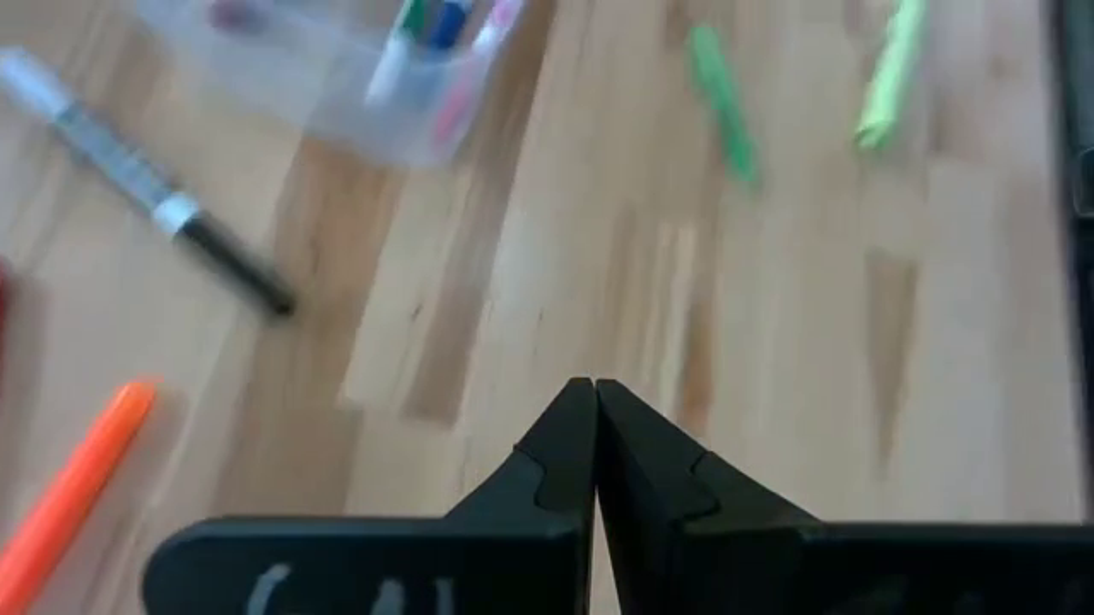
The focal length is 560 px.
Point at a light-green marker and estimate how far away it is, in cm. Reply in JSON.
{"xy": [882, 108], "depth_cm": 28.4}
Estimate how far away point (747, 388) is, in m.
0.24
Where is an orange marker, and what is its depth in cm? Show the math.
Position in the image: (31, 554)
Opposite edges: (51, 483), (89, 508)
Size in the image = sqrt((89 - 51)**2 + (508 - 483)**2) = 45 px
Physical size ~ 1.4 cm
Distance from the camera = focal length * physical size / size in the image = 560 * 1.4 / 45 = 17.4 cm
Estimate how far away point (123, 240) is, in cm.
19.7
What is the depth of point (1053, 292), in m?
0.30
